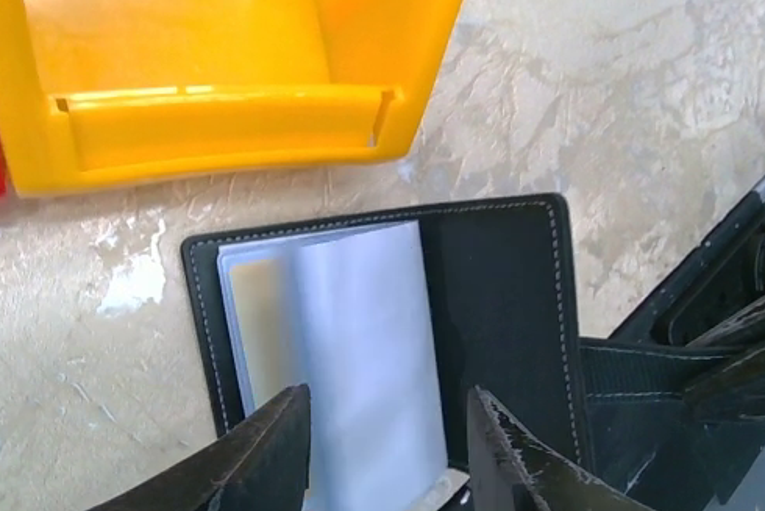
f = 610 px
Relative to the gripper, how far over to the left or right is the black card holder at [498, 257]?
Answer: Just about 3.2 centimeters to the right.
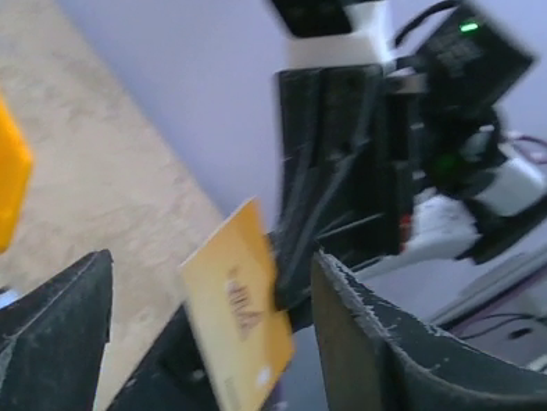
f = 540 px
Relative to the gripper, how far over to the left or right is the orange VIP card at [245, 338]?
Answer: Just about 1.0 centimeters to the right.
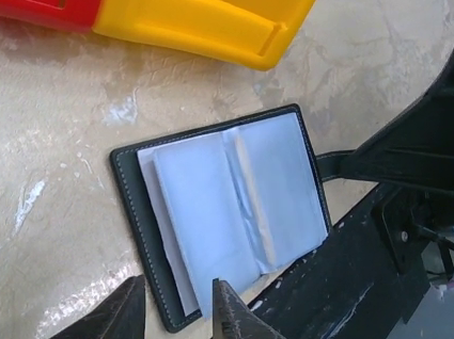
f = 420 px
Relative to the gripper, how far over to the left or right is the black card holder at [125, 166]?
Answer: Just about 3.0 centimeters to the left.
